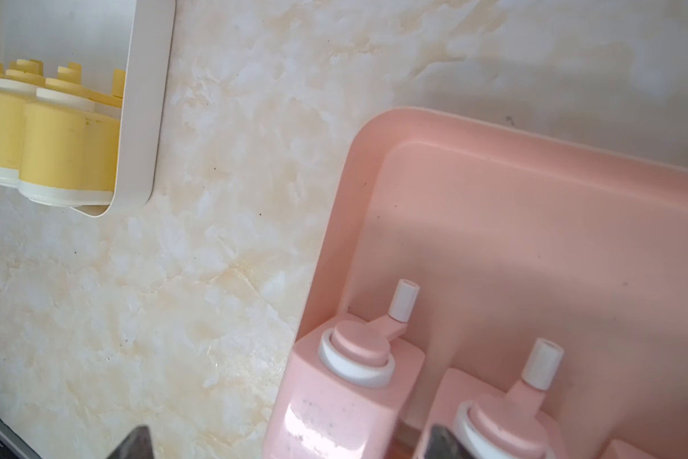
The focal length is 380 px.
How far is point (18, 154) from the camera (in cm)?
27.1
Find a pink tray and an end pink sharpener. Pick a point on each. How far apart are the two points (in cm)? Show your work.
Pink tray: at (676, 273), depth ≈ 16.5 cm
End pink sharpener: at (351, 368), depth ≈ 16.2 cm
Gap across the image ≈ 14.7 cm
Depth gap = 16.5 - 16.2 = 0.3 cm
Straight-line distance = √(gap across the image² + depth gap²) = √(14.7² + 0.3²) = 14.7 cm
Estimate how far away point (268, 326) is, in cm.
27.0
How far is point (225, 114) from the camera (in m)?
0.277
